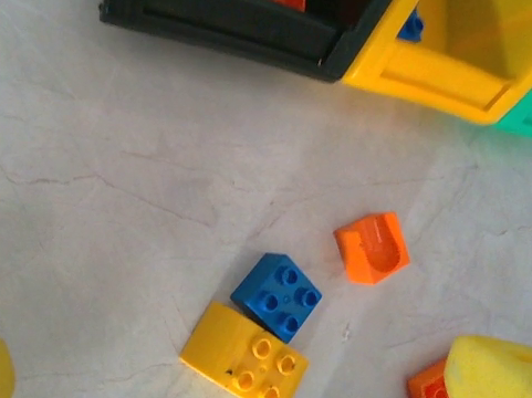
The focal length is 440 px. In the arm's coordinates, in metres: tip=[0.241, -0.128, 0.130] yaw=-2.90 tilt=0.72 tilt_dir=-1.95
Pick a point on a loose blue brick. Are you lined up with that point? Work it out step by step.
Loose blue brick: pixel (278, 297)
Where the gripper would land if it went straight down: (110, 301)
Offset right in the image ≈ 0.074 m
Offset up in the image ≈ -0.001 m
Image right, in the arm's axes = (cos(yaw), sin(yaw)) = (cos(-2.90), sin(-2.90)) = (-0.971, -0.239)
Image up, in the arm's axes = (-sin(yaw), cos(yaw)) = (0.239, -0.971)
Move = offset right × image right + offset up × image up = 0.074 × (-0.971, -0.239) + (-0.001) × (0.239, -0.971) = (-0.072, -0.017) m
Goal = tip + move = (0.241, -0.128) + (-0.072, -0.017) = (0.169, -0.145) m
Distance to move = √((-0.072)² + (-0.017)²) = 0.074 m
Lined up (within 0.02 m)? 0.074 ≥ 0.02, so no
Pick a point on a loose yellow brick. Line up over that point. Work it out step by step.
Loose yellow brick: pixel (244, 358)
Where the gripper would land if it went straight down: (110, 301)
Offset right in the image ≈ 0.058 m
Offset up in the image ≈ -0.028 m
Image right, in the arm's axes = (cos(yaw), sin(yaw)) = (cos(-2.90), sin(-2.90)) = (-0.971, -0.239)
Image up, in the arm's axes = (-sin(yaw), cos(yaw)) = (0.239, -0.971)
Move = offset right × image right + offset up × image up = 0.058 × (-0.971, -0.239) + (-0.028) × (0.239, -0.971) = (-0.063, 0.013) m
Goal = tip + move = (0.241, -0.128) + (-0.063, 0.013) = (0.178, -0.115) m
Distance to move = √((-0.063)² + 0.013²) = 0.064 m
Lined up to begin with (within 0.02 m)? 0.064 ≥ 0.02, so no
